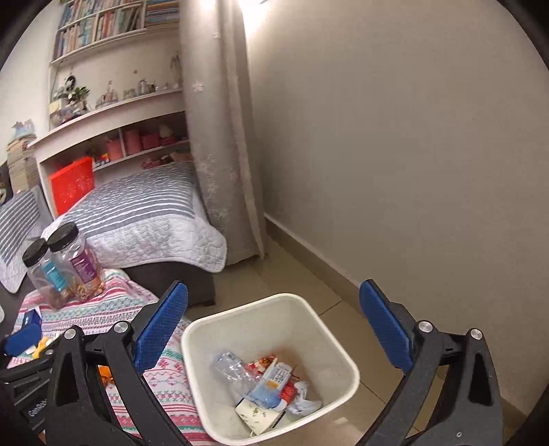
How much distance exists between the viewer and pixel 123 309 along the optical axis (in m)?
0.314

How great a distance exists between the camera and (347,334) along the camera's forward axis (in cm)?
53.3

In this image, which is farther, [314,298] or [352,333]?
[314,298]

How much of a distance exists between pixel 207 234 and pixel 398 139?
0.498m

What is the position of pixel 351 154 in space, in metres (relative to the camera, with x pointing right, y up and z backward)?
(0.193, 0.175, -0.488)

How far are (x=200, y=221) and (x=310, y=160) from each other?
1.213 ft

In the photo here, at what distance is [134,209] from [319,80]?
59.4 cm

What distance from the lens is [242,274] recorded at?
783mm

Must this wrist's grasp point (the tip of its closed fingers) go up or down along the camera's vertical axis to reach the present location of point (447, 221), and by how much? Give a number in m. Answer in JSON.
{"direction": "up", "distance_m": 0.043}

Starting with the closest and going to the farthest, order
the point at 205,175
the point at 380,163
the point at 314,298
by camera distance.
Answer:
1. the point at 380,163
2. the point at 205,175
3. the point at 314,298

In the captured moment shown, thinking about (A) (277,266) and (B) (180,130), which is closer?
(A) (277,266)

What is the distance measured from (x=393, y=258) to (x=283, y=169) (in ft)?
1.617

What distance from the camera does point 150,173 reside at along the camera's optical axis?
0.735 m

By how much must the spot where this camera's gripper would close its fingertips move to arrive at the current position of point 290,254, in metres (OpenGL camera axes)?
(0.063, -0.088, -0.746)

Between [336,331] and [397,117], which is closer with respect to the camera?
[397,117]

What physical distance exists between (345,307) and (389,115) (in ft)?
1.853

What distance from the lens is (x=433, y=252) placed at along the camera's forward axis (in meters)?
0.361

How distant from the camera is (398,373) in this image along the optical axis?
391 millimetres

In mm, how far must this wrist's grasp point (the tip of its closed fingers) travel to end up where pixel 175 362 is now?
274

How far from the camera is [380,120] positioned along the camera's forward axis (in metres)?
0.383

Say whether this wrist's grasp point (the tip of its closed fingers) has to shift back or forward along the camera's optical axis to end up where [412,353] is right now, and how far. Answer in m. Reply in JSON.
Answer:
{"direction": "back", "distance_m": 0.074}

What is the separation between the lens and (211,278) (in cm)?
60.9

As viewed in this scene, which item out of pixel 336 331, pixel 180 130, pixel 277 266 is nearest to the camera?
pixel 336 331

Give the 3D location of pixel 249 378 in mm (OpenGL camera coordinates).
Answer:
(-53, -325, -356)

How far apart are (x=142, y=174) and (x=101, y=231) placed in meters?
0.413

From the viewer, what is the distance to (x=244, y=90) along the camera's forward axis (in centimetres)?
55.3

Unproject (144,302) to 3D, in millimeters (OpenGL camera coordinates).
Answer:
(-273, -163, -359)
